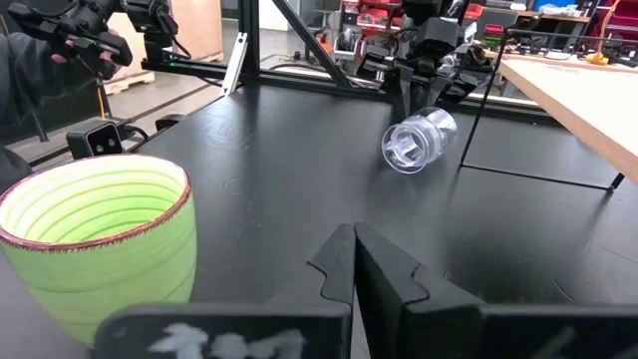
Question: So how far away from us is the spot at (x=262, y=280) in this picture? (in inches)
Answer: Roughly 10.3 in.

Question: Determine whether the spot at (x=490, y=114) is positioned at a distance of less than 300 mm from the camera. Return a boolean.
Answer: False

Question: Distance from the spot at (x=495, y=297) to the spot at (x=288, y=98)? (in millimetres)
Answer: ~527 mm

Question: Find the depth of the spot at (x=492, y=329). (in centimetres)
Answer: About 3.6 cm.

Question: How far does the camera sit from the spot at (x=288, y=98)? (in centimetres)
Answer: Somewhere near 66.6 cm.

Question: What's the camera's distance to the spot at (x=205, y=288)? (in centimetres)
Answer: The depth is 25.0 cm.

